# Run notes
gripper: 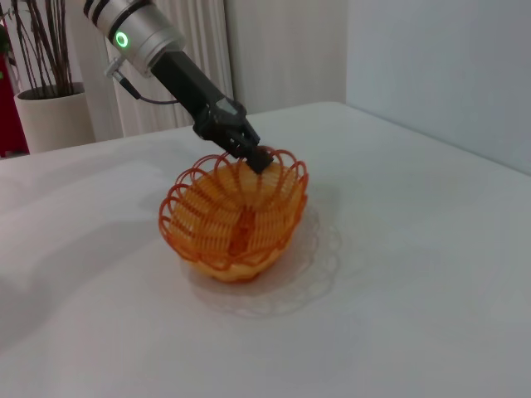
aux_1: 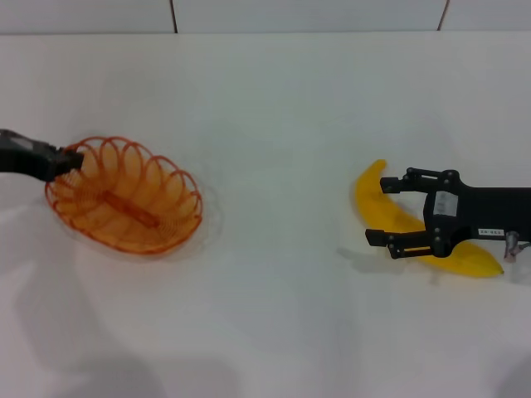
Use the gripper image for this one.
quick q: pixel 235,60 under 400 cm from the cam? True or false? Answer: True
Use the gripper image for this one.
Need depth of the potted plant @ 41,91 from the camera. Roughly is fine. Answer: 215 cm
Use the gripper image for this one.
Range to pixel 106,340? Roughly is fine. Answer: 35 cm
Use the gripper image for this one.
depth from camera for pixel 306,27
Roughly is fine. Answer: 119 cm
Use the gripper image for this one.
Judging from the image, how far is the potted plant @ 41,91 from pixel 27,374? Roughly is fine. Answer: 208 cm
